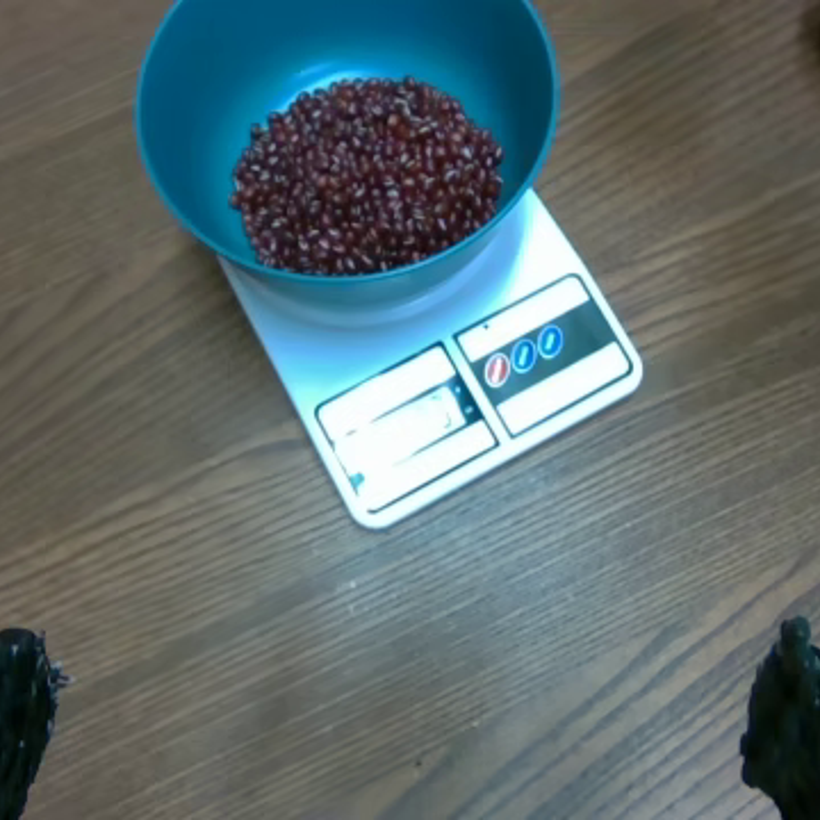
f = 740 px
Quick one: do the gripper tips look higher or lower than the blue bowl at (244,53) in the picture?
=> Lower
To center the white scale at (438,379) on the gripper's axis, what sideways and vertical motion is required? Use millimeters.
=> right: 12 / down: 66
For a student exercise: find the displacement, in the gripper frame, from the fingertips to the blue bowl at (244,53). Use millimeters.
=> left: 77 / up: 71 / forward: 305
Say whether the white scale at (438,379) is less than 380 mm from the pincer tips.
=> Yes
